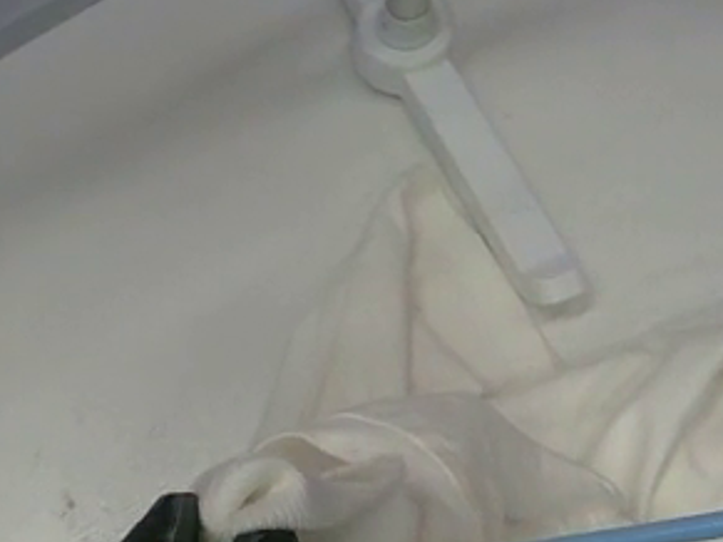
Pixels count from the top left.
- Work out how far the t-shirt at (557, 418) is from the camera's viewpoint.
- It's about 20.4 inches away.
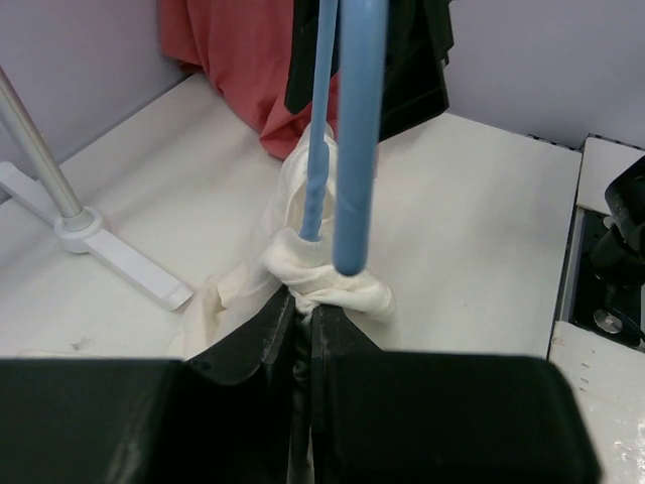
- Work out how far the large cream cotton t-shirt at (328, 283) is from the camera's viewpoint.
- It's about 5.1 inches away.
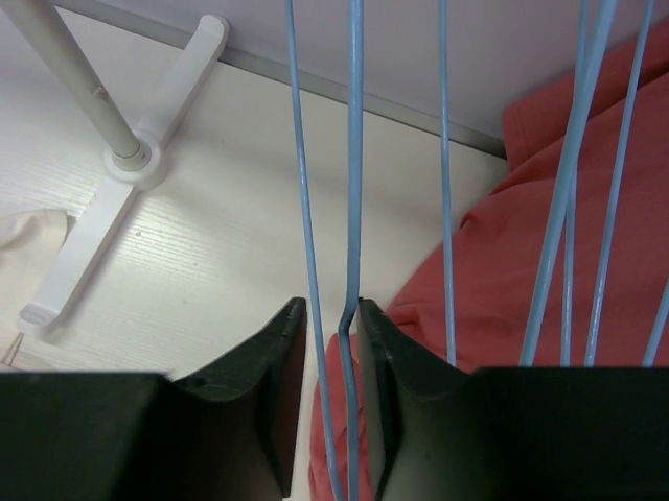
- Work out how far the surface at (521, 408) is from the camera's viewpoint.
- It's about 1.2 inches away.
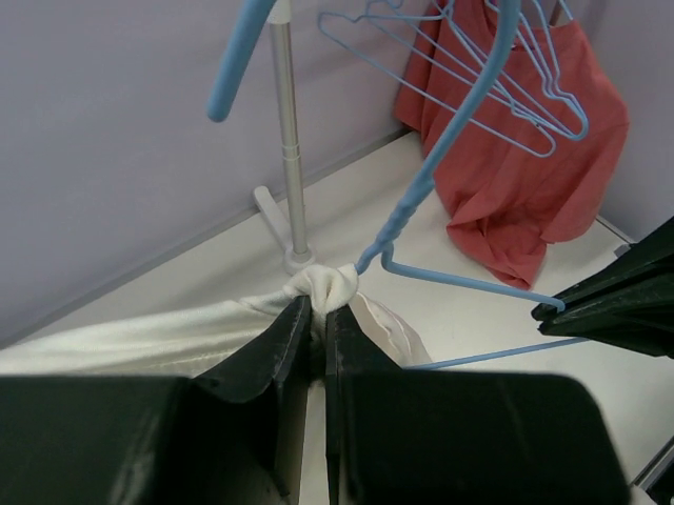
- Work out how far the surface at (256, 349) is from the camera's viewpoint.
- It's about 3.9 inches away.
